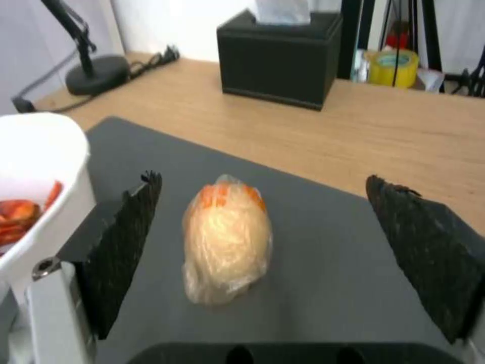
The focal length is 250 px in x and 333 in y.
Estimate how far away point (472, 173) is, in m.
0.30
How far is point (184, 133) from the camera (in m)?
0.41
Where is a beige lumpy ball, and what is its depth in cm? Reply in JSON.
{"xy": [226, 238], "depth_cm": 20.1}
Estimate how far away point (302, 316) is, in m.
0.21
